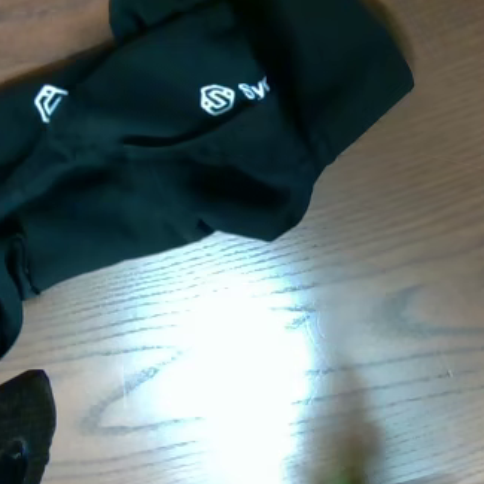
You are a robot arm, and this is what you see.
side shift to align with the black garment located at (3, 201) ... left: 16 centimetres
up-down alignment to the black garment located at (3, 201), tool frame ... down: 3 centimetres
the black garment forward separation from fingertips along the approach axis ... 19 centimetres
